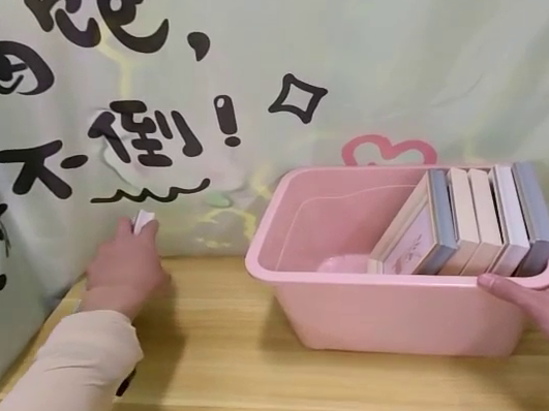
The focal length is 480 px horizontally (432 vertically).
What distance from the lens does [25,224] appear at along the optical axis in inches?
27.77

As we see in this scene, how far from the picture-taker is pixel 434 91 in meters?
0.523

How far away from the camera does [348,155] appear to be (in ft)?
2.067

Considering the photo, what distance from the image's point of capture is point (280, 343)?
2.089 feet

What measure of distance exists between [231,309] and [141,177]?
23.7 cm

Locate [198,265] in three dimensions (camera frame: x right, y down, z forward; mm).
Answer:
(-118, 105, 804)

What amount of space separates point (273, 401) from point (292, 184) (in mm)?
288

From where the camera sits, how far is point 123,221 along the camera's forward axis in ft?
1.988

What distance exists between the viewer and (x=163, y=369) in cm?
64.0

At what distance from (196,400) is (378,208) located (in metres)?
0.350

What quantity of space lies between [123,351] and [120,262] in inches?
4.39

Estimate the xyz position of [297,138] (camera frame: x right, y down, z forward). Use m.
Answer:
(0.031, -0.095, 0.617)

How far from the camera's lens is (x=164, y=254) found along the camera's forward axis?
858 mm

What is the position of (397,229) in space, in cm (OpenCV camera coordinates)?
(16.2, 3.5, 62.4)

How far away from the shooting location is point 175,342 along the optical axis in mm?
672

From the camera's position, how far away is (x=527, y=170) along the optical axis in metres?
0.510
